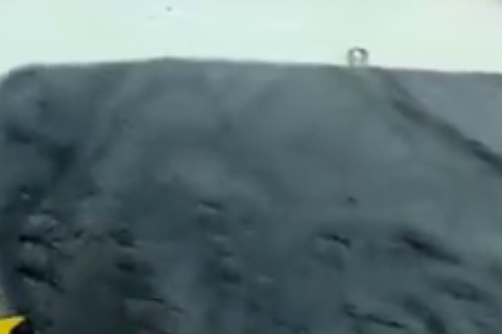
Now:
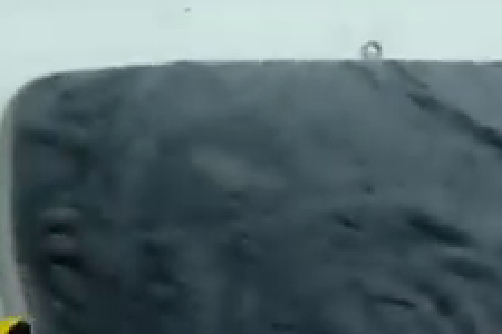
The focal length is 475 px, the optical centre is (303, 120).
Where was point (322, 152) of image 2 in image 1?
[309, 161]
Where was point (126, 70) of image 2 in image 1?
[108, 65]
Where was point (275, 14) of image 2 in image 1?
[260, 15]
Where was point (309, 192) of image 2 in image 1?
[295, 204]
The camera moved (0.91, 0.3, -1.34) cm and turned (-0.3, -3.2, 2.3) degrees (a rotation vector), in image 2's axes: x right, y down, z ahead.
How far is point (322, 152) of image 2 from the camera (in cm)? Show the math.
Match in image 1: (309, 161)
Lens distortion: small
Without the rotation = (309, 161) rotated by (0.3, 3.2, -2.3) degrees = (337, 158)
Shift in x = 337 - 322 = 15 px
Pixels from centre = 337 - 303 = 34 px
Depth = (focal length * move right - pixels from centre * move ahead) / shift = (475 * 0.91 - 34 * (-1.34)) / 15 = (432.25 - (-45.56)) / 15 = 477.81 / 15 = 31.9 cm
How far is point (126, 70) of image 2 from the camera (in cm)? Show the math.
Match in image 1: (108, 65)
Lens distortion: too large to triangulate
Depth by eye: about 36.8 cm
